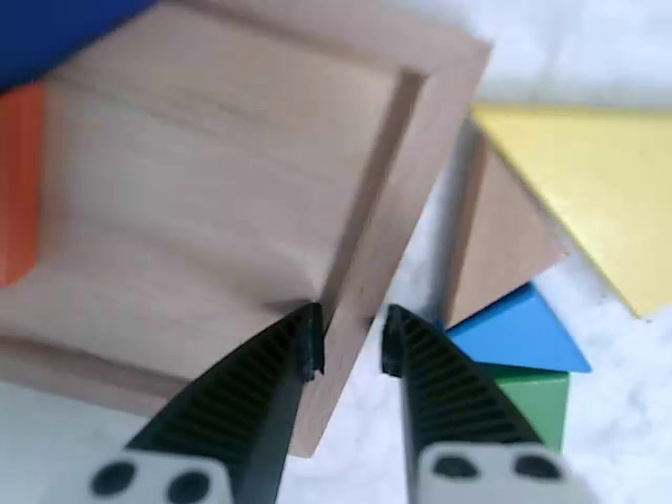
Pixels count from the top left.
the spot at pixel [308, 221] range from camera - 123 mm
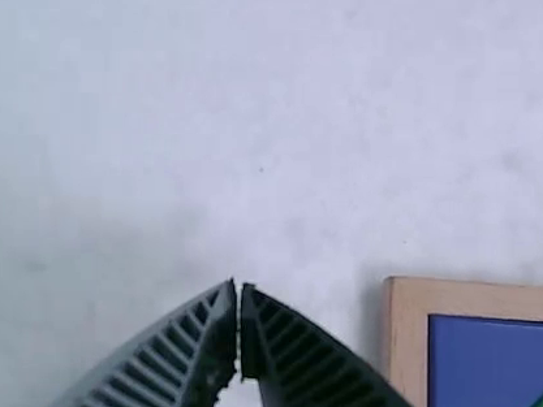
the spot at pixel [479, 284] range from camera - 158 mm
